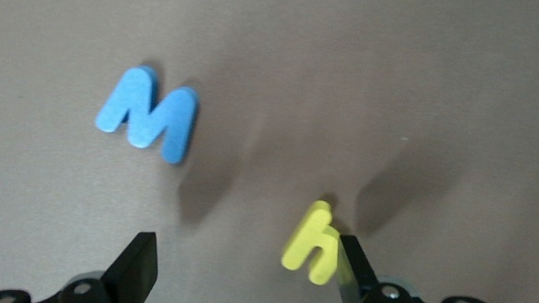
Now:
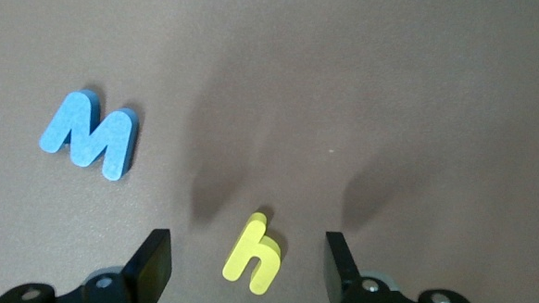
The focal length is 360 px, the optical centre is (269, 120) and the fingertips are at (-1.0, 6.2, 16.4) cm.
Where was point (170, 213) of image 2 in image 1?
[229, 198]
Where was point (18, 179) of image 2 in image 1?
[71, 158]
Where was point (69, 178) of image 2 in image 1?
[125, 159]
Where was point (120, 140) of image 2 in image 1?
[180, 120]
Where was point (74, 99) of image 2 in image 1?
[133, 76]
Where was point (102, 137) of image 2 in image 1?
[161, 117]
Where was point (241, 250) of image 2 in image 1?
[303, 239]
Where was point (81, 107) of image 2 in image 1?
[140, 85]
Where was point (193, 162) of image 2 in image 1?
[253, 145]
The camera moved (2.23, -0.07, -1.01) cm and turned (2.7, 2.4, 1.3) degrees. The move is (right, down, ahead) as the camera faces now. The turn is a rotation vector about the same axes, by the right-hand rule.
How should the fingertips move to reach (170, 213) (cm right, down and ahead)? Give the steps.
Same point in image 1: (229, 198)
Lens distortion: small
Corrected for the turn = (229, 198) rotated by (-2.7, -2.4, -1.3) degrees = (215, 218)
Disparity in x = 215 − 170 = 45 px
Pixels from centre = 215 − 269 = -54 px
Depth = (focal length × move right − pixels from centre × move ahead) / disparity = (360 × 2.23 − (-54) × (-1.01)) / 45 = (802.8 − 54.54) / 45 = 748.26 / 45 = 16.6 cm
Right of the camera = (x − centre x) × depth / focal length = (170 − 269) × 16.6 / 360 = -4.6 cm
Down from the camera = (y − centre y) × depth / focal length = (213 − 120) × 16.6 / 360 = 4.3 cm
From the fingertips = (right, down, depth) − fingertips = (-4.6, 4.3, 16.6) − (-1.0, 6.2, 16.4) = (-3.6, -1.9, 0.2) cm
Between the fingers? no
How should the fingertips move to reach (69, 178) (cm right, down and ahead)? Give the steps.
Same point in image 1: (125, 159)
Lens distortion: small
Corrected for the turn = (125, 159) rotated by (-2.7, -2.4, -1.3) degrees = (107, 181)
Disparity in x = 107 − 69 = 38 px
Pixels from centre = 107 − 269 = -162 px
Depth = (focal length × move right − pixels from centre × move ahead) / disparity = (360 × 2.23 − (-162) × (-1.01)) / 38 = (802.8 − 163.62) / 38 = 639.18 / 38 = 16.8 cm
Right of the camera = (x − centre x) × depth / focal length = (69 − 269) × 16.8 / 360 = -9.3 cm
Down from the camera = (y − centre y) × depth / focal length = (178 − 120) × 16.8 / 360 = 2.7 cm
From the fingertips = (right, down, depth) − fingertips = (-9.3, 2.7, 16.8) − (-1.0, 6.2, 16.4) = (-8.3, -3.5, 0.4) cm
Between the fingers? no
